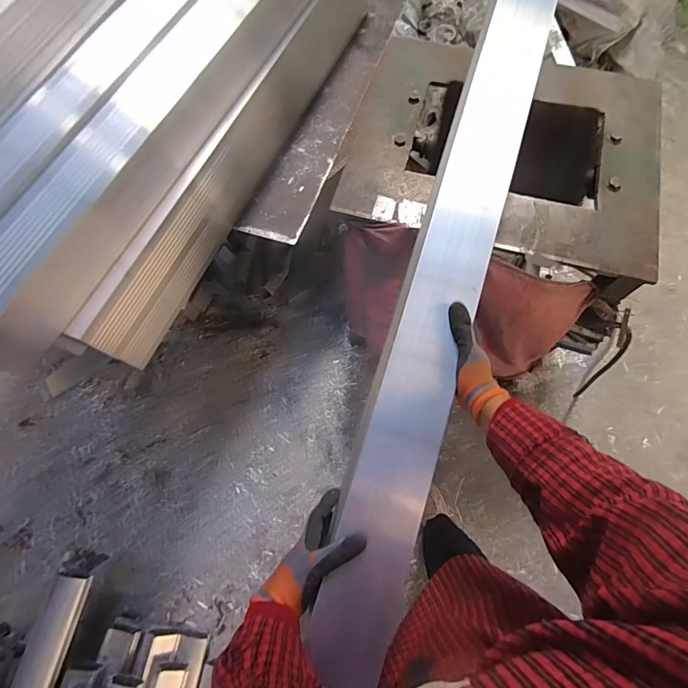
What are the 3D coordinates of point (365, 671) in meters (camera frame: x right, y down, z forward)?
(0.026, 0.374, 0.473)

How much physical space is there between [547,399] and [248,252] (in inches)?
42.58

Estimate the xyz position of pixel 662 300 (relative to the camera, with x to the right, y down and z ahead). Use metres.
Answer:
(1.129, -0.156, 1.364)

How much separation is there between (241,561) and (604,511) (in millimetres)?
1157

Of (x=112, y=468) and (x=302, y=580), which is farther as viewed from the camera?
(x=112, y=468)

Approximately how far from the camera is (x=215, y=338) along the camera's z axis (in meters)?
1.436

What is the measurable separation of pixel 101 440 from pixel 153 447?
0.180 metres

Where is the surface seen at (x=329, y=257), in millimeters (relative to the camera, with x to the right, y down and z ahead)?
(-48, -306, 1416)

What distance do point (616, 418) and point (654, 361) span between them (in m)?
0.246

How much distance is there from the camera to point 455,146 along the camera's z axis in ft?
1.949

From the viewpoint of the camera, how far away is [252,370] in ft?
4.615

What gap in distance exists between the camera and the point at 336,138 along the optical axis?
98.3cm

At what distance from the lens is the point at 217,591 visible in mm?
1215

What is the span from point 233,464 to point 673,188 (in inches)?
74.80

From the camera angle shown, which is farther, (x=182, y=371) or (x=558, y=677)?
(x=182, y=371)

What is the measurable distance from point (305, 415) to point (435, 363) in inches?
34.12

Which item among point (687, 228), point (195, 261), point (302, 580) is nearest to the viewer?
point (302, 580)

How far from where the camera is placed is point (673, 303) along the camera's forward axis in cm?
137.3

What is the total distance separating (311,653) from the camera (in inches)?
18.91

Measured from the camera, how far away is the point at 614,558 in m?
0.321

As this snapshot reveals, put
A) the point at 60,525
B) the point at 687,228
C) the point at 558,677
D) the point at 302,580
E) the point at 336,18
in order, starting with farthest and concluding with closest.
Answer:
the point at 687,228 → the point at 60,525 → the point at 336,18 → the point at 302,580 → the point at 558,677

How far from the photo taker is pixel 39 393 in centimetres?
141.2

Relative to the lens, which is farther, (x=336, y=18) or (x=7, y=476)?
(x=7, y=476)
